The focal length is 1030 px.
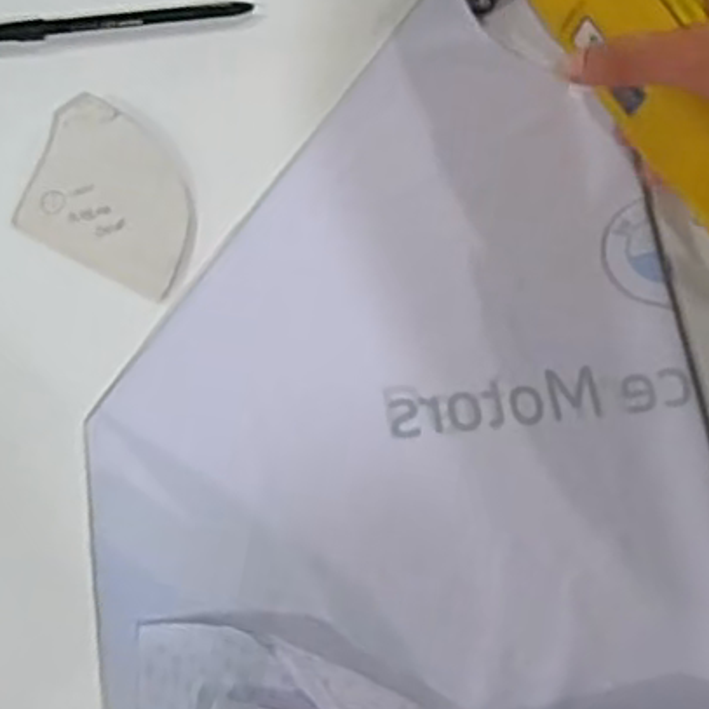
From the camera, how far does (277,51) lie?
0.53 metres

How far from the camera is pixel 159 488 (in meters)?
0.46

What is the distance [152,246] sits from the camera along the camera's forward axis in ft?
1.58

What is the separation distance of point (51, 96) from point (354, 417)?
0.718ft

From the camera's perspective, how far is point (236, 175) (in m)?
0.50

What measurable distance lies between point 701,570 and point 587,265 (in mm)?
146

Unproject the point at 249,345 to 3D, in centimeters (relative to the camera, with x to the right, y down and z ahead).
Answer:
(-4.9, -0.4, 48.0)

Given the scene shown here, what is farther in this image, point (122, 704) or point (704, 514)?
point (704, 514)

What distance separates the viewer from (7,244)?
47.2 centimetres

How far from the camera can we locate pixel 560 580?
0.47 meters

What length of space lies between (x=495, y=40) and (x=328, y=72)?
3.53 inches

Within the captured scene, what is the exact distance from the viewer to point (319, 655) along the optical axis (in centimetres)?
44.3

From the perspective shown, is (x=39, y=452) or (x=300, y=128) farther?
(x=300, y=128)

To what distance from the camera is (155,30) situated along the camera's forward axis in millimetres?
514

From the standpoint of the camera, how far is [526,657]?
0.46 metres

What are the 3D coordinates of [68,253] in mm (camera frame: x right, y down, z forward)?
(-135, -47, 476)

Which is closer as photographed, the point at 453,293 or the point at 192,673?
the point at 192,673

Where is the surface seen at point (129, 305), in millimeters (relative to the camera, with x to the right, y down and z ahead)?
(-105, -23, 474)

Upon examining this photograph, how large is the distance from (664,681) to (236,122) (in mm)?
318

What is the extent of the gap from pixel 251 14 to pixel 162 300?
0.541ft

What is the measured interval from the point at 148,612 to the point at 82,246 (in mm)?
168
